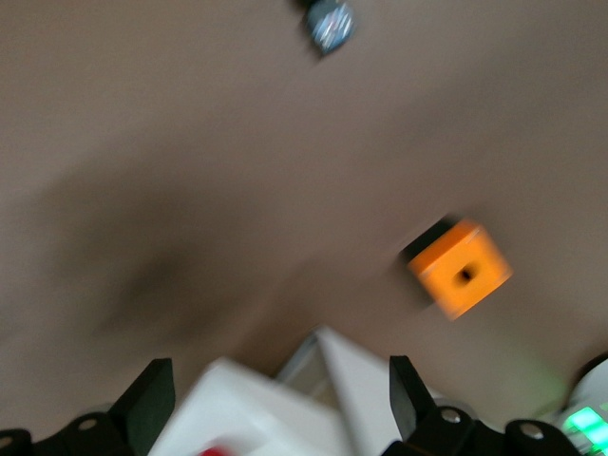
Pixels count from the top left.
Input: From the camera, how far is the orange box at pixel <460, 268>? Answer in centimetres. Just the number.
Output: 40.2
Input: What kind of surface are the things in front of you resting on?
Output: They are on a plain, brownish surface with soft shadows across it.
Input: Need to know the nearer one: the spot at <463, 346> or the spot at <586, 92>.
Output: spot at <586, 92>
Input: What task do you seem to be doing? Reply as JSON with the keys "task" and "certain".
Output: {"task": "moving over a surface with small objects on it, perhaps to pick one up", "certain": false}
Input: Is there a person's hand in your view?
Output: No, there isn't.
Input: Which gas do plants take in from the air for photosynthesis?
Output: Carbon dioxide
